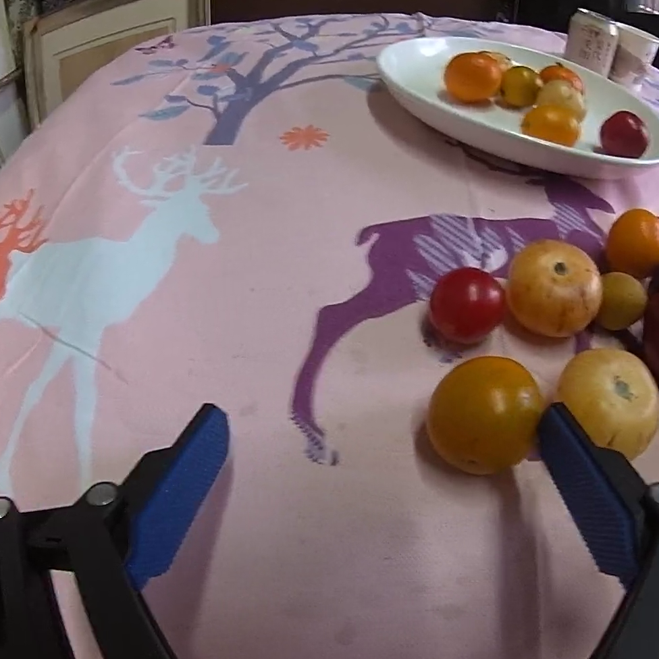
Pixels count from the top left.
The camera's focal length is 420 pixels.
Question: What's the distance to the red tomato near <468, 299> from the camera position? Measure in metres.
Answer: around 0.152m

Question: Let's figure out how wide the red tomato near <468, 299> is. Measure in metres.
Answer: around 0.030m

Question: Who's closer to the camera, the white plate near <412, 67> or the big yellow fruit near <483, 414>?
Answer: the big yellow fruit

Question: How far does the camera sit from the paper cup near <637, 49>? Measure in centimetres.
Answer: around 39.1cm

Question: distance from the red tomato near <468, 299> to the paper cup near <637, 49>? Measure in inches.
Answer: around 19.7in

